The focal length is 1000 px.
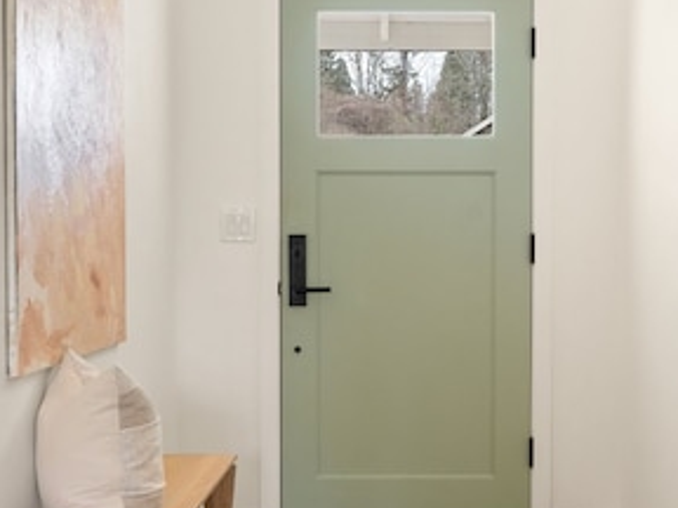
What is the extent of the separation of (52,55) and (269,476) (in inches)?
77.0

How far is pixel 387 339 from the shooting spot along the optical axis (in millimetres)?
3773

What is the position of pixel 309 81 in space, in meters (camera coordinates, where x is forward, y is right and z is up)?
(3.79, -0.11, 0.65)

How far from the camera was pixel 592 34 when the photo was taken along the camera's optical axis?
371 centimetres

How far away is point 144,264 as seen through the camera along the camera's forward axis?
335cm

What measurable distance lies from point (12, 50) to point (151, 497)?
3.22 ft

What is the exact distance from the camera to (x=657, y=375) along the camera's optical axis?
10.5 feet

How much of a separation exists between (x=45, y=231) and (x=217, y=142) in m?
1.57

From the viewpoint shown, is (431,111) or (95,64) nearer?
(95,64)

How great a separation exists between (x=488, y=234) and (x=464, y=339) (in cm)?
41

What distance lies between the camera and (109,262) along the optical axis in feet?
9.19

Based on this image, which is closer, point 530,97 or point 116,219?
point 116,219

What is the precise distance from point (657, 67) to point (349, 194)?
1.21m

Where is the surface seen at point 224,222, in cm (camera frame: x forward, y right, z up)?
(378, -42, 12)

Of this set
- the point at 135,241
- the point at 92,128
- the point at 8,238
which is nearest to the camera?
the point at 8,238

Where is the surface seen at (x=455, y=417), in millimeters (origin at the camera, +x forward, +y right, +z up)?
(3757, 446, -624)

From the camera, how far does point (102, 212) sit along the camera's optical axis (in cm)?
275

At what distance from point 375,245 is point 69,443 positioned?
181 cm

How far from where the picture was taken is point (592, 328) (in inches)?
146

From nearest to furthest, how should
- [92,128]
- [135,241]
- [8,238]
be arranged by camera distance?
[8,238], [92,128], [135,241]

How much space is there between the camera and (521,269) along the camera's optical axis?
3.74m

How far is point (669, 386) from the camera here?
3.06 metres
